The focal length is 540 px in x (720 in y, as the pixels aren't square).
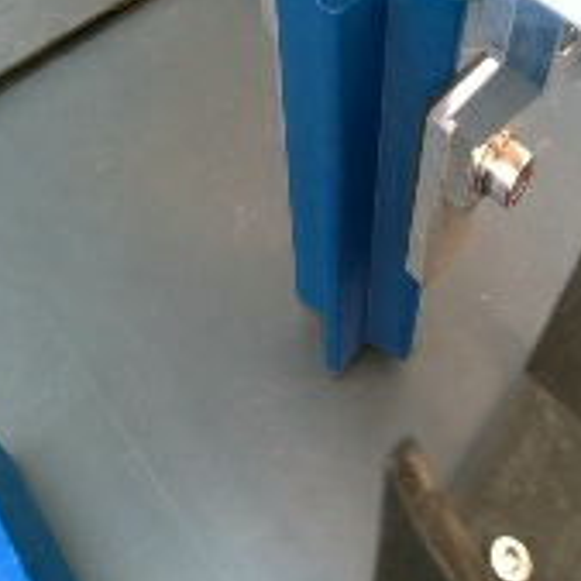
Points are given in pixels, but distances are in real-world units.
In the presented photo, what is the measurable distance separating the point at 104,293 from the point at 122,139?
0.068 m

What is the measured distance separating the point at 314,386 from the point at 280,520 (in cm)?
3.6

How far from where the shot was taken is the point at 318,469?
16.9cm

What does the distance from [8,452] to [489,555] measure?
15.1cm

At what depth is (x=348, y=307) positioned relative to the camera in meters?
0.165

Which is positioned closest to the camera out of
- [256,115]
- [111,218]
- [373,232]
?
[373,232]

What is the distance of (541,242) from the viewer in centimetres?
20.4

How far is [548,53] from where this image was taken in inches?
3.78

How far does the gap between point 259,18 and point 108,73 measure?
0.081m

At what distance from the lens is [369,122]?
13.0 centimetres

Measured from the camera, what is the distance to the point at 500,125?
0.106m

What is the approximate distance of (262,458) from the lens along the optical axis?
0.564ft

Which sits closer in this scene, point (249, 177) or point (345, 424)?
point (345, 424)

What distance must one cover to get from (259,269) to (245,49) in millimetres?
111

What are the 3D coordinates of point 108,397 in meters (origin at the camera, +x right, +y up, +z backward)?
(-0.061, -0.027, -0.188)

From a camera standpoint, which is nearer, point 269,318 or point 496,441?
point 496,441

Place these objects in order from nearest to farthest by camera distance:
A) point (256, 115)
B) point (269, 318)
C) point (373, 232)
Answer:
point (373, 232)
point (269, 318)
point (256, 115)

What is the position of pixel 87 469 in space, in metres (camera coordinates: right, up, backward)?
(-0.064, -0.043, -0.176)

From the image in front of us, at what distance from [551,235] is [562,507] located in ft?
0.290

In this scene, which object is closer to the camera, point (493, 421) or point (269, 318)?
point (493, 421)

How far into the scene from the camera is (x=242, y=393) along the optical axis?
184mm

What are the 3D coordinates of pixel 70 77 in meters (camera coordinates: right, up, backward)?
(-0.109, 0.080, -0.276)

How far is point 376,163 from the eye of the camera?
14.1 cm
